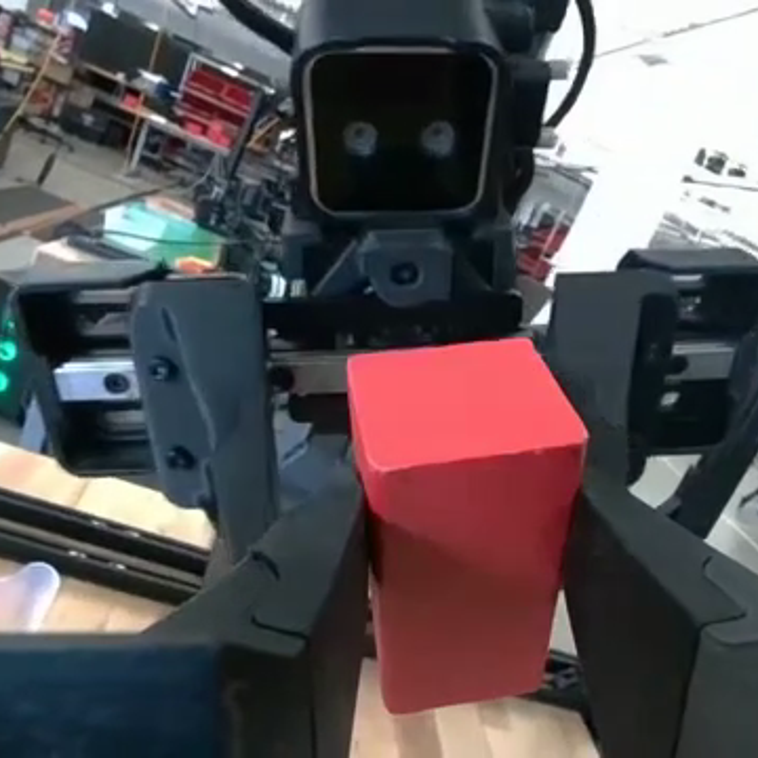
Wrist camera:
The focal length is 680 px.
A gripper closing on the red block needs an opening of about 1 inch.
